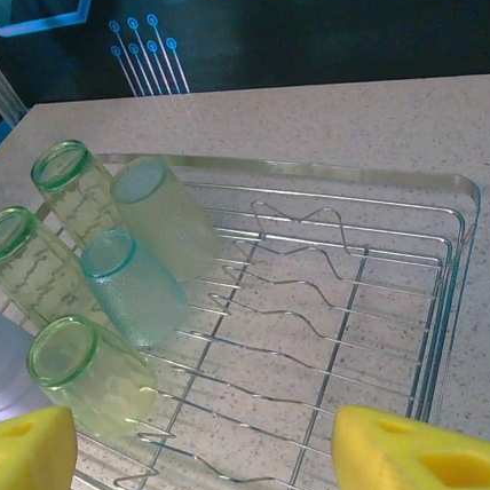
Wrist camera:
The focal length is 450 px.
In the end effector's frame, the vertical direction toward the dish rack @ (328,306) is down.
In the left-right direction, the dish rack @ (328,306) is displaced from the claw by 12.1 cm to the right.
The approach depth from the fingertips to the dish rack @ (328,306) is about 29.3 cm.
